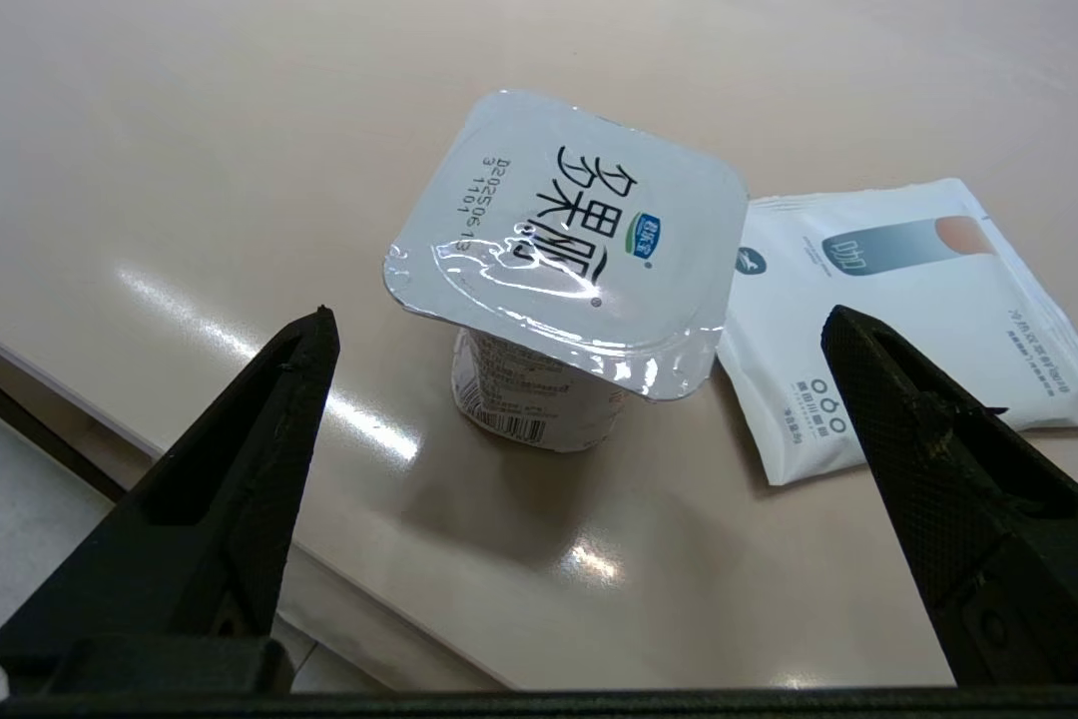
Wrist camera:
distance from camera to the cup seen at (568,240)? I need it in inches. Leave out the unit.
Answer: 4.7
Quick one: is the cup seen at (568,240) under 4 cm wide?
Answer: no
